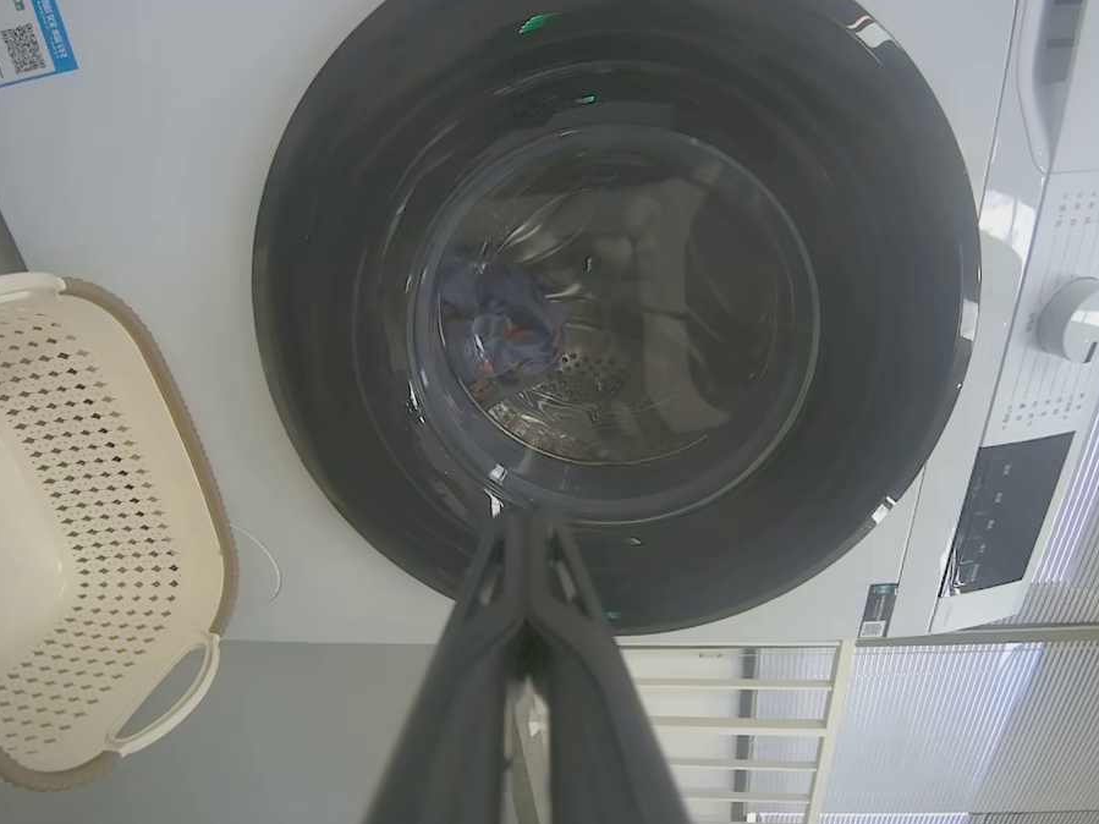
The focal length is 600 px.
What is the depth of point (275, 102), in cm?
36.4
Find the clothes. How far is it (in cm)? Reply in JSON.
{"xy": [501, 340], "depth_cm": 50.7}
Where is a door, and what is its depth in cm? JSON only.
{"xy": [896, 210], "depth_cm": 33.6}
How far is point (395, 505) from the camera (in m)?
0.444
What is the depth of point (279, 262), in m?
0.376
